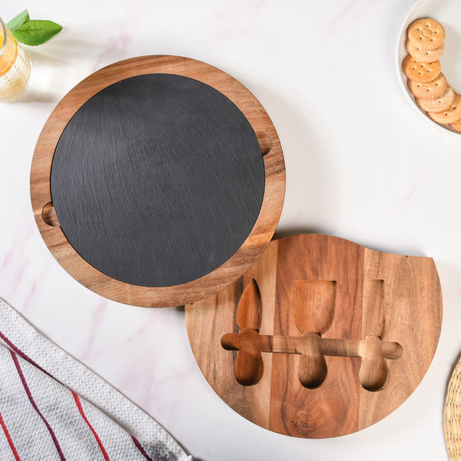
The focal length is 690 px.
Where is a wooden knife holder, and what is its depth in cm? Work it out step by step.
Pixel: (320, 336)
Edge pixels: (197, 361), (439, 310)
Apparent size = sqrt((439 - 197)^2 + (361 - 310)^2) = 247 px
Real size: about 27.4 cm
Distance from the camera = focal length * real size / apparent size = 690 * 27.4 / 247 = 76.5 cm
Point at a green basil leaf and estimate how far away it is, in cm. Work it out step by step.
Pixel: (36, 31)
Edge pixels: (14, 35), (61, 27)
Apparent size = sqrt((61 - 14)^2 + (35 - 27)^2) = 48 px
Real size: about 5.6 cm
Distance from the camera = focal length * real size / apparent size = 690 * 5.6 / 48 = 80.5 cm
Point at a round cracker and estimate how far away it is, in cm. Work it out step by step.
Pixel: (429, 87)
Edge pixels: (409, 90), (447, 84)
Apparent size = sqrt((447 - 409)^2 + (90 - 84)^2) = 38 px
Real size: about 4.3 cm
Distance from the camera = focal length * real size / apparent size = 690 * 4.3 / 38 = 78.1 cm
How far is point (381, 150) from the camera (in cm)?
82.8
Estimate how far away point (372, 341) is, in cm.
76.4
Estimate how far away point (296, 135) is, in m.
0.836
